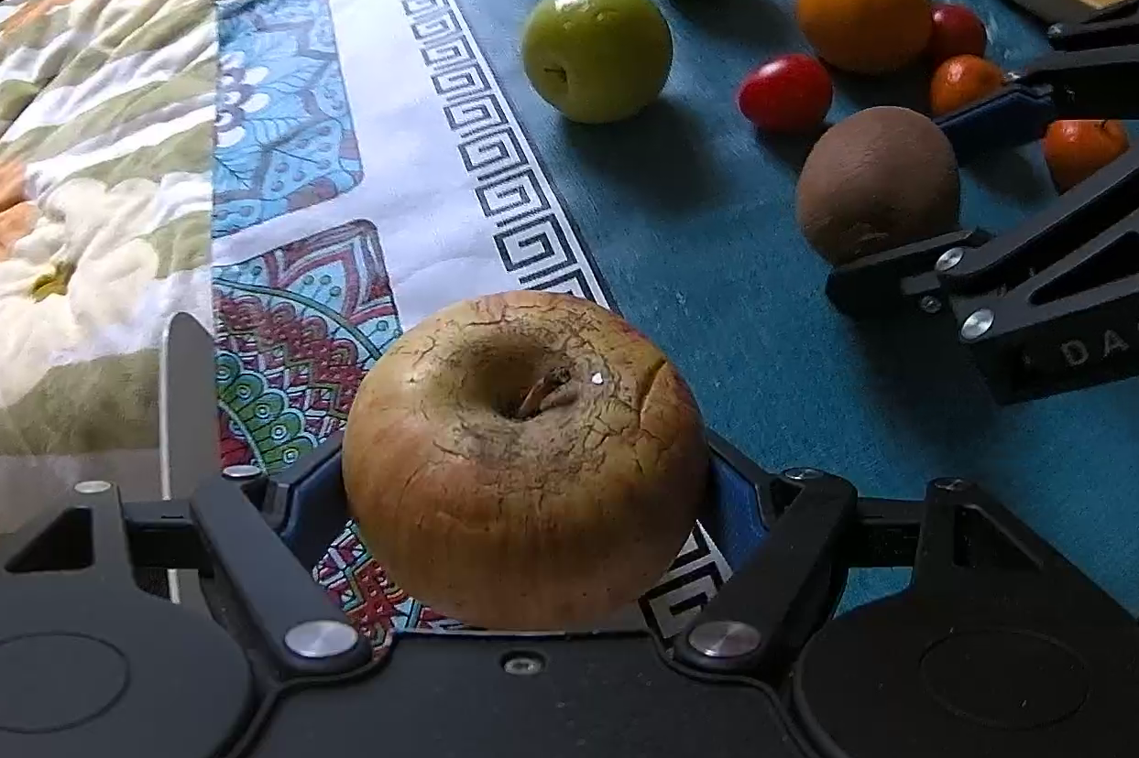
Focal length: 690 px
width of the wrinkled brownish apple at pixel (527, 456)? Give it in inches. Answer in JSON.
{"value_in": 2.5}
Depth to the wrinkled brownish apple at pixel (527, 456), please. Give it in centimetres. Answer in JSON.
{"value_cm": 10.7}
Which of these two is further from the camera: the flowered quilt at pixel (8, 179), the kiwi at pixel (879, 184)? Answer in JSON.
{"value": "flowered quilt"}
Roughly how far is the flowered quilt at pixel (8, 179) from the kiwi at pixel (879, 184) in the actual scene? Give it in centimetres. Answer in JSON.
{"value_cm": 88.3}
